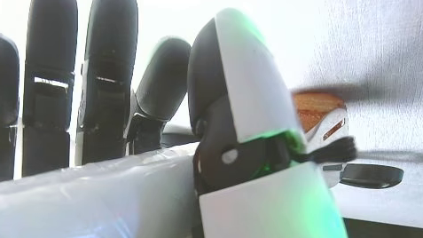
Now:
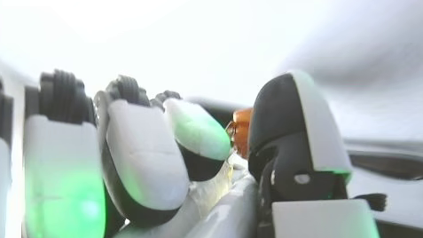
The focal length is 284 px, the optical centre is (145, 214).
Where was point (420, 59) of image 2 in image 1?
[350, 83]
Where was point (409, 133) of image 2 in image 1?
[366, 145]
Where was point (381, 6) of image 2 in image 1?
[298, 44]
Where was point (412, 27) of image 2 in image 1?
[332, 58]
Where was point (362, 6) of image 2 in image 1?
[281, 45]
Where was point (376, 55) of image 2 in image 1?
[309, 82]
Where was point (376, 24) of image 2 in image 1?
[299, 58]
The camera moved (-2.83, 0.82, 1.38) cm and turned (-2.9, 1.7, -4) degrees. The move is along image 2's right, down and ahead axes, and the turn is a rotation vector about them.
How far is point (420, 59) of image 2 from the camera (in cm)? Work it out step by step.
Same point in image 1: (350, 83)
Lens distortion: too large to triangulate
Estimated depth ≈ 13.3 cm
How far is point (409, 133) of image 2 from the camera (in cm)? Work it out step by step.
Same point in image 1: (366, 145)
Lens distortion: too large to triangulate
Estimated depth ≈ 19.8 cm
